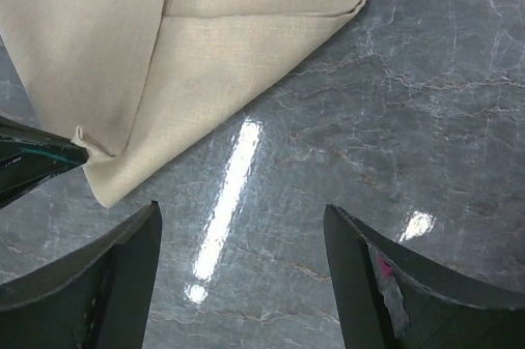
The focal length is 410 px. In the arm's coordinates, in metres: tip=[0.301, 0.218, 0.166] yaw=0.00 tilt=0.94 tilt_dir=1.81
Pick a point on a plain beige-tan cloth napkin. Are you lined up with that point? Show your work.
Plain beige-tan cloth napkin: pixel (162, 18)
Going straight down, the gripper lands at: (310, 195)
Error right in the image ≈ -0.116 m
Error up in the image ≈ 0.141 m
Image right, in the arm's axes = (cos(yaw), sin(yaw)) = (cos(0.00), sin(0.00)) = (1.000, 0.000)
Image up, in the arm's axes = (-sin(yaw), cos(yaw)) = (0.000, 1.000)
Move = error right × image right + error up × image up = -0.116 × (1.000, 0.000) + 0.141 × (0.000, 1.000) = (-0.116, 0.141) m
Target = tip + move = (0.301, 0.218) + (-0.116, 0.141) = (0.185, 0.359) m
Length of the move = √((-0.116)² + 0.141²) = 0.183 m
Lined up (within 0.02 m)? 0.183 ≥ 0.02, so no
